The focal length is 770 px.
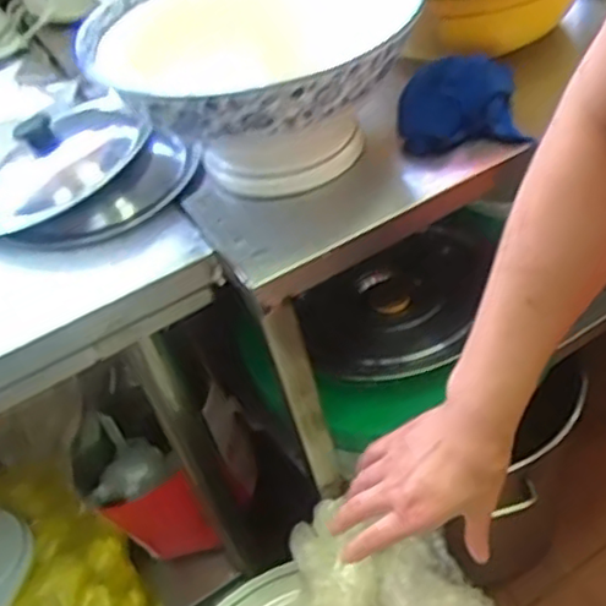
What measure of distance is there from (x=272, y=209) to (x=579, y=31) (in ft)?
1.504

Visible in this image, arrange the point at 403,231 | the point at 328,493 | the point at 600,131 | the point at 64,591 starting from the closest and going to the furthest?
the point at 600,131
the point at 403,231
the point at 328,493
the point at 64,591

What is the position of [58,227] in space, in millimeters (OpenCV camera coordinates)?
(-213, -67, 718)

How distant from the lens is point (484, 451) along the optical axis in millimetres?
528

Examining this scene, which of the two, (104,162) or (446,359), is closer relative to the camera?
(104,162)

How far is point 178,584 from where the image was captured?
3.648ft

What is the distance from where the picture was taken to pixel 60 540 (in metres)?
1.056

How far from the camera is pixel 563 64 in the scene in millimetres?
801

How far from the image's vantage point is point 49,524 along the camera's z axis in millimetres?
1078

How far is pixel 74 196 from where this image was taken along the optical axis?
0.713 meters

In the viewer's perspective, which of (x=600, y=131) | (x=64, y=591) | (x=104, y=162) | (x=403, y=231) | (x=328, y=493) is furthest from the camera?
(x=64, y=591)

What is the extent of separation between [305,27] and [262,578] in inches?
23.15

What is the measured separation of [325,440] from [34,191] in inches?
16.34

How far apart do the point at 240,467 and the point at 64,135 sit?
501 millimetres

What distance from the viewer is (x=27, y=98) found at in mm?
899

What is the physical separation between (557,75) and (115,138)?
46.3 cm

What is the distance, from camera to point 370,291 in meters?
0.977

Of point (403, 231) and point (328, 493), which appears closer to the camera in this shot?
point (403, 231)

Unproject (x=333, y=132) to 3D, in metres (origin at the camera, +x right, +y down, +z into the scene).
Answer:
(0.030, -0.153, 0.693)

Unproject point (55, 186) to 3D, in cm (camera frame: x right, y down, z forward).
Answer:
(-21.8, -10.4, 72.7)

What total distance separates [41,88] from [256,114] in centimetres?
41.7

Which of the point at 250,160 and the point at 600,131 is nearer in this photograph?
the point at 600,131

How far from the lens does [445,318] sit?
0.892 m
